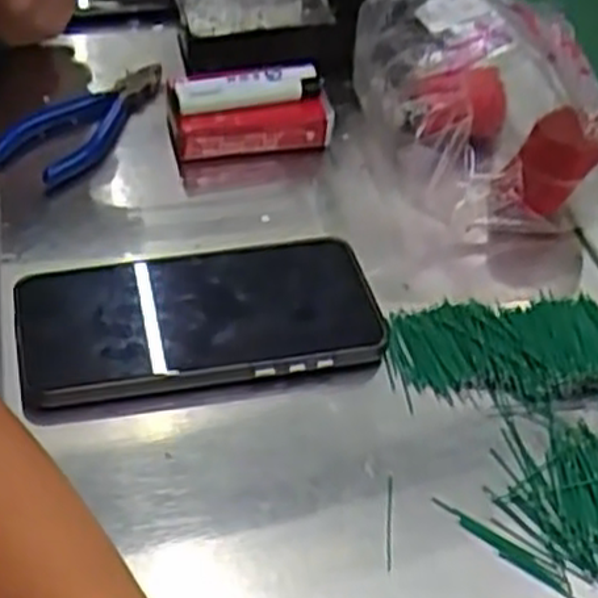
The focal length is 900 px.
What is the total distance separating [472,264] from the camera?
1.677ft

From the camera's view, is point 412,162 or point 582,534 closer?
point 582,534

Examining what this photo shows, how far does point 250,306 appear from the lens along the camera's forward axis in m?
0.423

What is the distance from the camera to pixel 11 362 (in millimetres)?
468

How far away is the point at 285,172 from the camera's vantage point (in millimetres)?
543

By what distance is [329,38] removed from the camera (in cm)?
57.3

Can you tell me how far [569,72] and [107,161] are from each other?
24.8 cm

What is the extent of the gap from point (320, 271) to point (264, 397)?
0.069 m

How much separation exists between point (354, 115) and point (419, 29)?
0.241 ft

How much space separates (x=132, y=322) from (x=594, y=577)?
0.219 meters

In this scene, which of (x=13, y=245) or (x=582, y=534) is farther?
(x=13, y=245)

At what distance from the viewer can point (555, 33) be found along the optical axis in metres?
0.521

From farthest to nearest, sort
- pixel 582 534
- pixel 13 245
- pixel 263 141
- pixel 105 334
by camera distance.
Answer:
pixel 263 141, pixel 13 245, pixel 105 334, pixel 582 534

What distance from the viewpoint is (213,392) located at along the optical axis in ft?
1.303

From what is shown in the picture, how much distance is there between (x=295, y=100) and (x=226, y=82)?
0.130 ft

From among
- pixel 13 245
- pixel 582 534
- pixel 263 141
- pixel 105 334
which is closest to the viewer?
pixel 582 534

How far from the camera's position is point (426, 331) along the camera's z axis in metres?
0.434

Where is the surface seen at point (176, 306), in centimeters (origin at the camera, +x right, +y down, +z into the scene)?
(-5.7, 0.4, 41.9)

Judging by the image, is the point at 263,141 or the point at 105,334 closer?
the point at 105,334

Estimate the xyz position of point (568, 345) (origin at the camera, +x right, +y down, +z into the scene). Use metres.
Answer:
(0.117, 0.022, 0.419)

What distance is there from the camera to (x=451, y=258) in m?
0.507

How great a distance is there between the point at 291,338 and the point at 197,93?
0.571 feet

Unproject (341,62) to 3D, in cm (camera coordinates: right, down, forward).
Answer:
(2.2, -13.8, 57.4)
